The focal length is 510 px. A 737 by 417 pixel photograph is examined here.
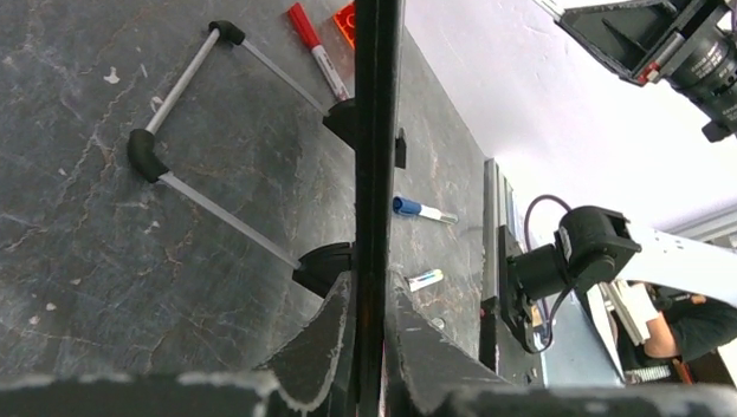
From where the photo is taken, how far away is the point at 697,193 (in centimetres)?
87.5

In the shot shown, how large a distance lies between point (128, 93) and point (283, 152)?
111 millimetres

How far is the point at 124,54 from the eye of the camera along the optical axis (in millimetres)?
258

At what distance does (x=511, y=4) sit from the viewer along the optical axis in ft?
2.527

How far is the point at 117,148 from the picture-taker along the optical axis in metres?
0.229

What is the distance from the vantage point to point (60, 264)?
0.186 metres

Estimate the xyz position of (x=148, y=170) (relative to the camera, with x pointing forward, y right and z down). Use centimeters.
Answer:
(23.2, -9.9, -1.7)

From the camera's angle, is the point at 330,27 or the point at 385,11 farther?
the point at 330,27

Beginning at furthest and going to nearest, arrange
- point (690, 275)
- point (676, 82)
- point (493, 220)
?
point (493, 220) → point (690, 275) → point (676, 82)

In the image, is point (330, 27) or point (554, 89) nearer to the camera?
point (330, 27)

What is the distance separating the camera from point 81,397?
0.116ft

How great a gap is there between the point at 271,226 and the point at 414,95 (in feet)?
1.362

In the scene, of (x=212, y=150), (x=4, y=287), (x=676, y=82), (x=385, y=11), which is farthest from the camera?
(x=676, y=82)

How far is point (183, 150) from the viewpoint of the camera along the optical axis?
10.42 inches

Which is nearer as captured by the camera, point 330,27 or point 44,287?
point 44,287

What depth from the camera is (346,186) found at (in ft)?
1.306

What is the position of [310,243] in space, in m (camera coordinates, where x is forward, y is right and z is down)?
(0.323, -0.036, 0.022)

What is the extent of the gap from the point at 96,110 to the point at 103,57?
0.034 m

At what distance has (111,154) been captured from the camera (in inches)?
8.88

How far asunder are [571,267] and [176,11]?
1.608 feet

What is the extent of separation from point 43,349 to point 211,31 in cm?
22.9

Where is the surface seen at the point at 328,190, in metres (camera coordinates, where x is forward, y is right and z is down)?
(0.370, -0.029, -0.013)

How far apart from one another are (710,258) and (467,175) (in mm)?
309
